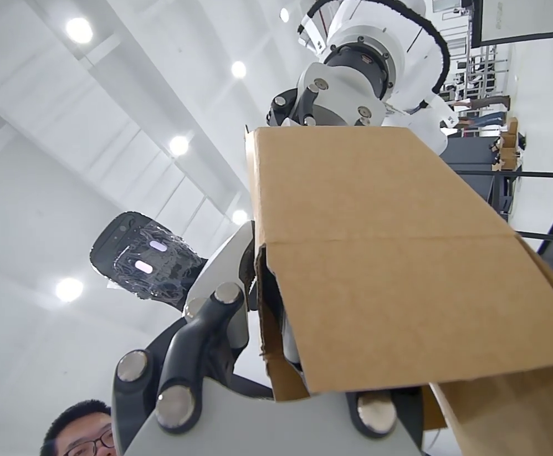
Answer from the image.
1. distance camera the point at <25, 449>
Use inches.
about 107.1 in
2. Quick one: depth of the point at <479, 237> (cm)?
about 8.8 cm
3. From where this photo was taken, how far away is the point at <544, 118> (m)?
about 2.718 m
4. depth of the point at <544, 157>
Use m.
about 2.670 m
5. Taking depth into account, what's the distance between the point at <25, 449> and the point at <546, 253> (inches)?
about 197.2 in
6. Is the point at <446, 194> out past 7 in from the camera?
no
